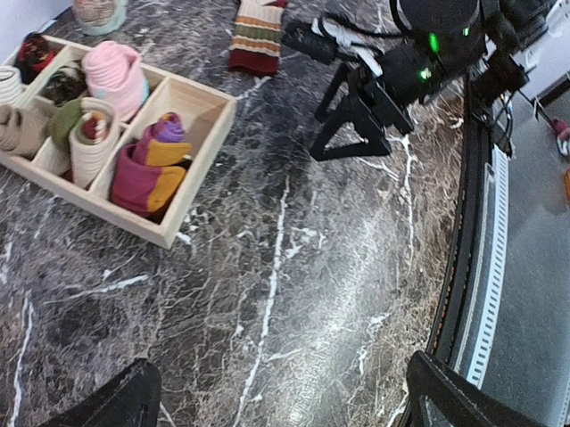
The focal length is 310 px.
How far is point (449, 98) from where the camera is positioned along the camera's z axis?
49.8 cm

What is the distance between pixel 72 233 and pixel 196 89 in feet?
0.644

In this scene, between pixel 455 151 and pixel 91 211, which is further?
pixel 455 151

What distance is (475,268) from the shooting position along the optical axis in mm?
379

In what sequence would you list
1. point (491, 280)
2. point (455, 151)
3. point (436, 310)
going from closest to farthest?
1. point (436, 310)
2. point (491, 280)
3. point (455, 151)

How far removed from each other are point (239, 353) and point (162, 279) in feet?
0.334

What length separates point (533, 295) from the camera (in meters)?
0.401

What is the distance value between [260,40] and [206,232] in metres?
0.298

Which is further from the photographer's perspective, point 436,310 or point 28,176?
point 436,310

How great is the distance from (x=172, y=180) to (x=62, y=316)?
175 mm

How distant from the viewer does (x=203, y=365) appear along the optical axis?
0.256 metres

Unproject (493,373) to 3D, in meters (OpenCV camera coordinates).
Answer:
(0.304, 0.231, 0.331)

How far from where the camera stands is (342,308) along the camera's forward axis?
12.25 inches

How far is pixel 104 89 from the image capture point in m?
0.224

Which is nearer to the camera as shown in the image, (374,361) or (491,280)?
(374,361)

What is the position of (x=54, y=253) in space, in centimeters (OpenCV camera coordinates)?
(-23.1, 4.0, 24.6)

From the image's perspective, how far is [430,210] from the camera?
38.9cm

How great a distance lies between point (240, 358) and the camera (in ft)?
0.877

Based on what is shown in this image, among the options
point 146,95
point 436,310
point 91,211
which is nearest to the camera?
point 91,211

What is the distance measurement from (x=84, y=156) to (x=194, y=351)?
20.0cm

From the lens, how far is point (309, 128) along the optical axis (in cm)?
37.7

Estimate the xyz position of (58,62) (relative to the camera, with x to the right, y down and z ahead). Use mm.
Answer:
(-263, -177, 259)

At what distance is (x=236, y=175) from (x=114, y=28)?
0.309 metres
